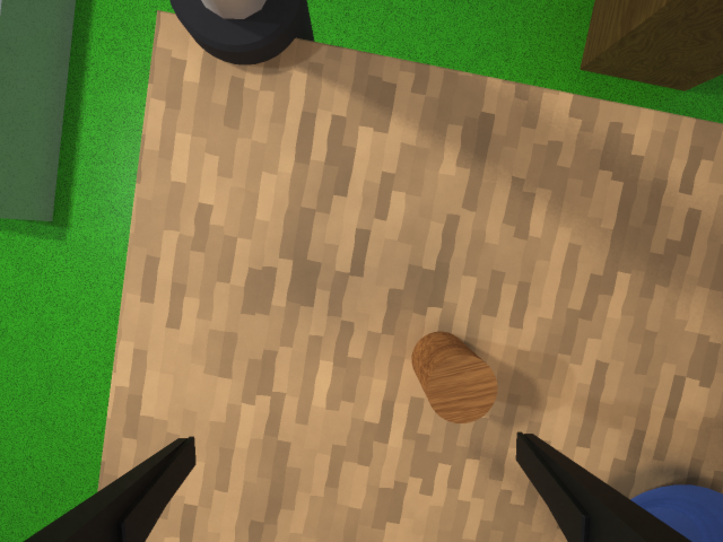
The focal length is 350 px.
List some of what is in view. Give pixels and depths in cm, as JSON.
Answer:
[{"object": "cylinder", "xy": [453, 377], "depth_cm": 21.6}]

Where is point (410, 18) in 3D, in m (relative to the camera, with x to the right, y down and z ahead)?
(0.143, -0.734, 1.008)

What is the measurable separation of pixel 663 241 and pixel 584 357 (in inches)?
4.29

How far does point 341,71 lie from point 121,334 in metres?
0.258

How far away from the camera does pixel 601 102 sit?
0.260 m

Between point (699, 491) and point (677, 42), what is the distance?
1.068 m

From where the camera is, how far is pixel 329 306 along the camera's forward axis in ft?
0.878

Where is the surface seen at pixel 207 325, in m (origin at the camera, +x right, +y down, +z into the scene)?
(-0.118, 0.042, 0.266)

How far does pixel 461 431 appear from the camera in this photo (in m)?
0.279

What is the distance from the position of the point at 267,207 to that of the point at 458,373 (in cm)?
17.7

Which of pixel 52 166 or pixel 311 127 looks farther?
pixel 52 166

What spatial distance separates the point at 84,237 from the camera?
1.035 metres

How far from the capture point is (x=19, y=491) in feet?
3.592

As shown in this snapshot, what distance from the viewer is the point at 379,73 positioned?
0.834 feet

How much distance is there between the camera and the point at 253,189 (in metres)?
0.259

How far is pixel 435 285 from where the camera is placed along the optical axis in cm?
26.8

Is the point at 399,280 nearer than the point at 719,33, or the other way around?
the point at 399,280

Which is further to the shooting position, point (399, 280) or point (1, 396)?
point (1, 396)
